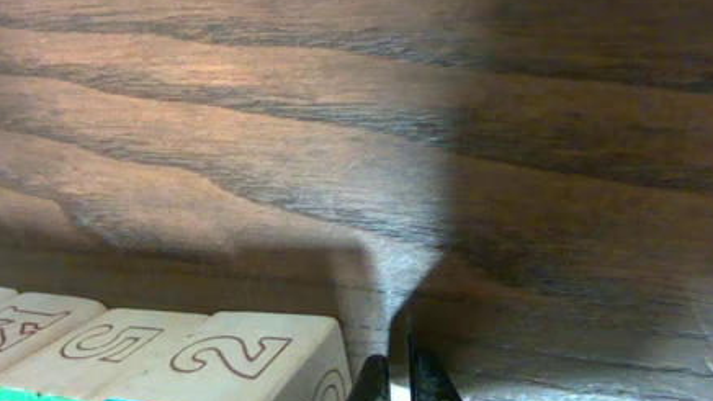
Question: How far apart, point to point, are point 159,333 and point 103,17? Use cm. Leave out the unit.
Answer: 6.2

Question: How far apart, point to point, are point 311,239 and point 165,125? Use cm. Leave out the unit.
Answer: 3.6

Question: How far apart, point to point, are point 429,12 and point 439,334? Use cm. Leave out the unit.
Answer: 5.4

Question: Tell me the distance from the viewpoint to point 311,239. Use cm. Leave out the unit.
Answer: 9.9

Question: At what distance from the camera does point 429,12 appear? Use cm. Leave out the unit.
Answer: 7.9

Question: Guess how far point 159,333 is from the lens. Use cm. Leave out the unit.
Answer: 10.9

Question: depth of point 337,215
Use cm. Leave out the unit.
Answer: 9.5

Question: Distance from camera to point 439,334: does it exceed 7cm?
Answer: Yes

